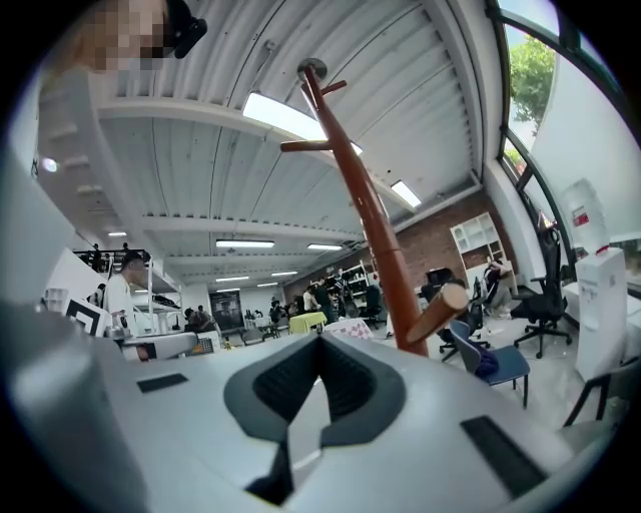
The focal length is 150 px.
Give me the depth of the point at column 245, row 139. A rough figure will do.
52 in
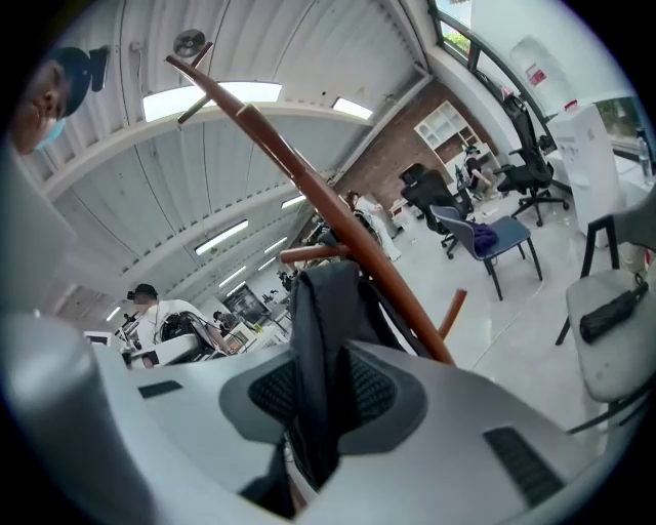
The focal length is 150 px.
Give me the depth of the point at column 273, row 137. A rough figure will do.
5 in
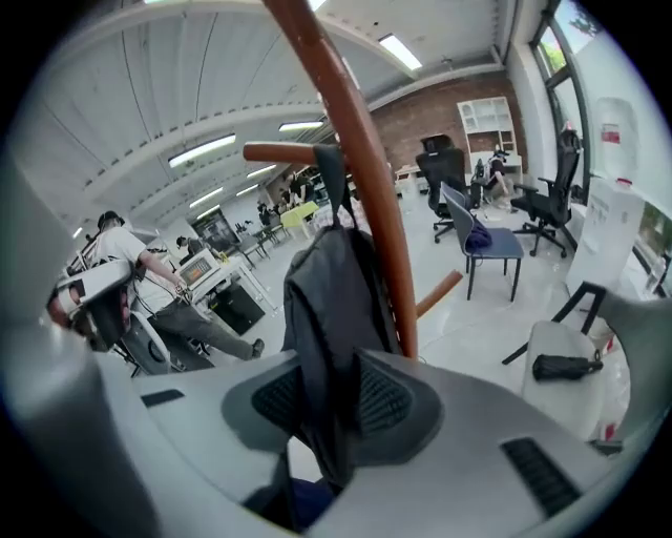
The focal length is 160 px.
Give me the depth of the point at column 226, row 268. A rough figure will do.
58 in
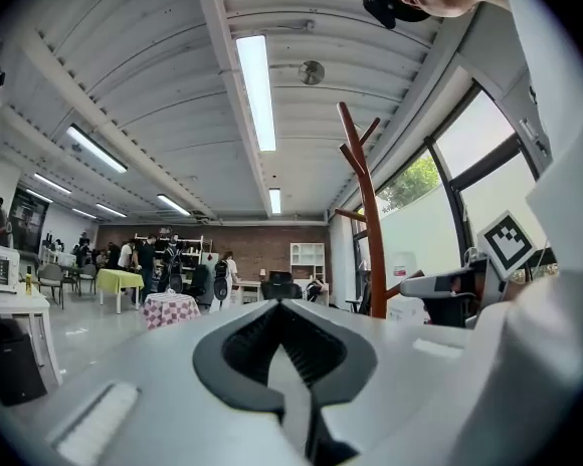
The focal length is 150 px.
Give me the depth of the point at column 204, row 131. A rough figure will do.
65 in
